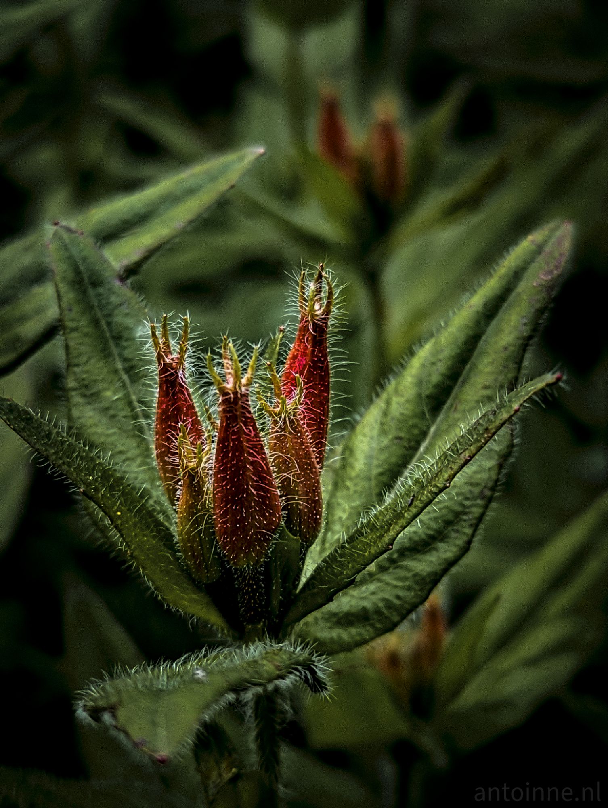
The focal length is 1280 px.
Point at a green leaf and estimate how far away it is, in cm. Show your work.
Location: (441, 379)
Endpoints: (311, 553), (567, 231)
Size in the image = sqrt((567 - 311)^2 + (553 - 231)^2) = 411 px
Real size: about 3.2 cm
Depth = focal length * real size / size in the image = 1280 * 3.2 / 411 = 10.0 cm
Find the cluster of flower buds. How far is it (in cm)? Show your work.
Location: (240, 453)
Endpoints: (204, 581), (303, 274)
Size in the image = sqrt((303 - 204)^2 + (581 - 274)^2) = 323 px
Real size: about 2.3 cm
Depth = focal length * real size / size in the image = 1280 * 2.3 / 323 = 9.1 cm
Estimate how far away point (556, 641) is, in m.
0.13
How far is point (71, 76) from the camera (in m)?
0.19
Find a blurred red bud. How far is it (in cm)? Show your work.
Location: (386, 156)
Endpoints: (384, 103), (389, 203)
Size in the image = sqrt((389 - 384)^2 + (203 - 103)^2) = 100 px
Real size: about 1.2 cm
Depth = focal length * real size / size in the image = 1280 * 1.2 / 100 = 15.4 cm
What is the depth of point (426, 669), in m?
0.13
